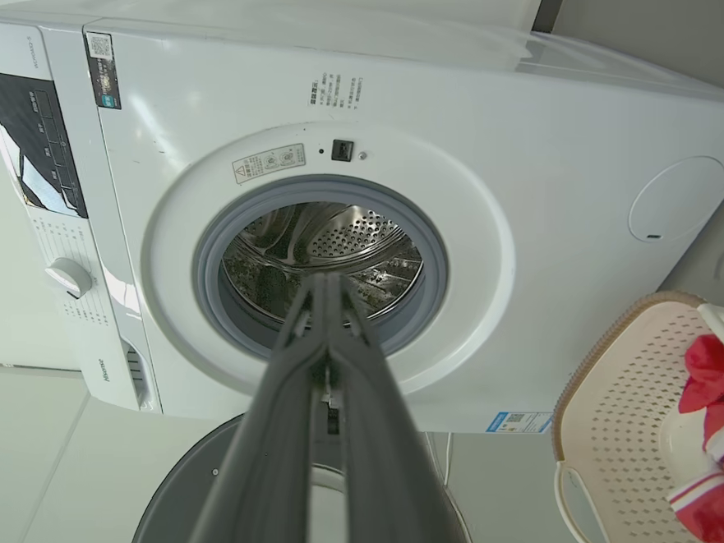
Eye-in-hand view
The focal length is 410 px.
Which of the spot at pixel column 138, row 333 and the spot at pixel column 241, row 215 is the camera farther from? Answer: The spot at pixel column 138, row 333 lies farther out.
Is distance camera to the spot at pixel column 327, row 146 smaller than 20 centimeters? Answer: No.
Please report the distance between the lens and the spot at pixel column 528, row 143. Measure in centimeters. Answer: Maybe 42.9 centimeters.
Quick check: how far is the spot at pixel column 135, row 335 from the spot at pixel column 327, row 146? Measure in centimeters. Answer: Roughly 39.1 centimeters in a straight line.
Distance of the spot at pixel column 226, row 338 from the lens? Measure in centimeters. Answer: Somewhere near 60.0 centimeters.
